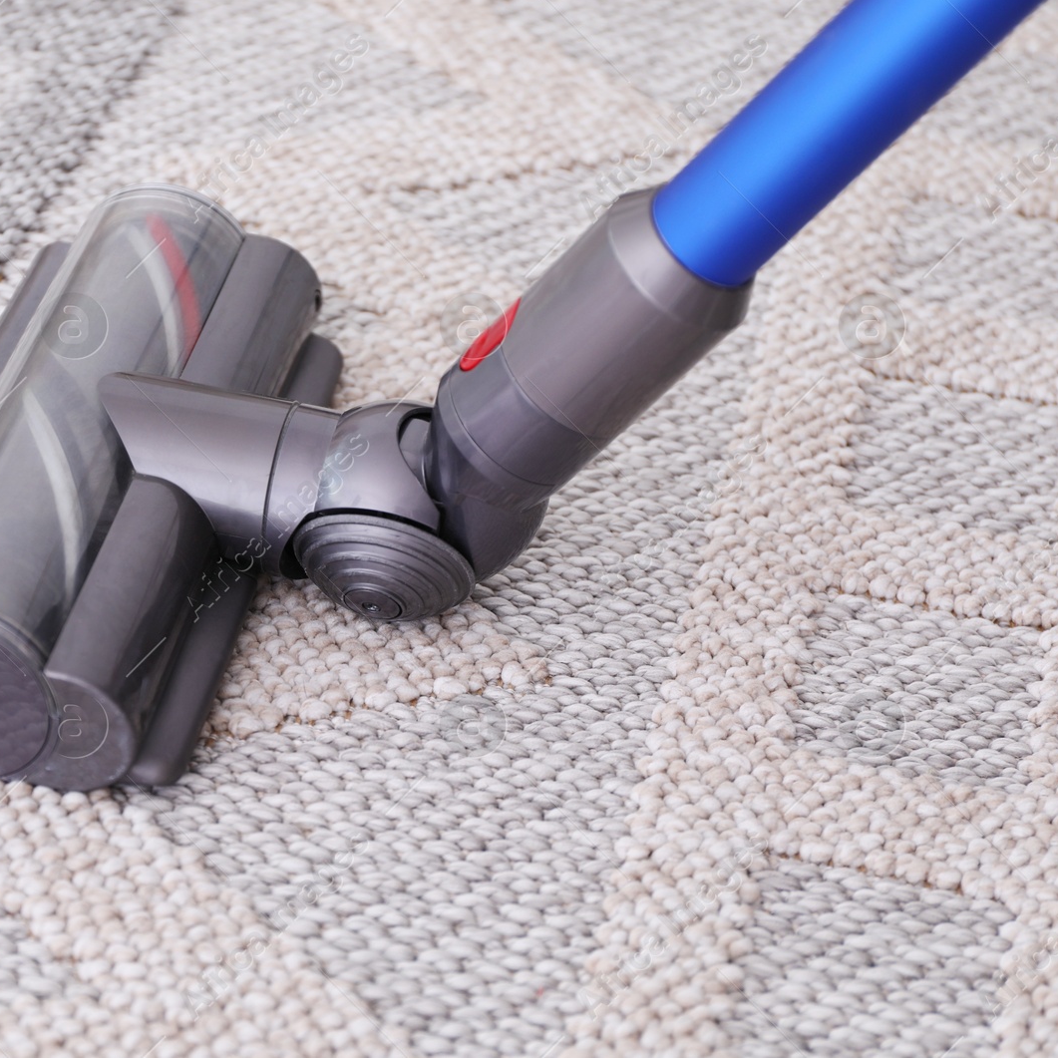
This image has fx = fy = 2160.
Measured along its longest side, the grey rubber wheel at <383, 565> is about 53 millimeters.
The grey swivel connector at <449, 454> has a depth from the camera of 603 millimeters.
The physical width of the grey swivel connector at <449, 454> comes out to 51 millimeters.
